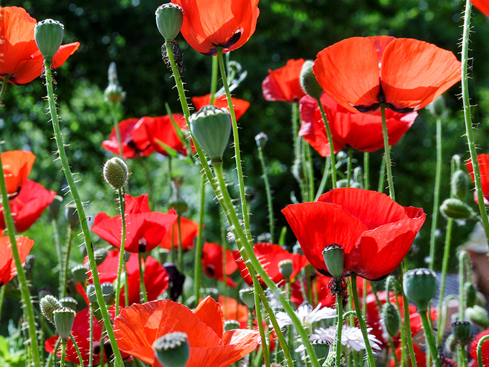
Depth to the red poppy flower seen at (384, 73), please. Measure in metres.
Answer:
0.598
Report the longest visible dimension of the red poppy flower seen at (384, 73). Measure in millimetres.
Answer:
89
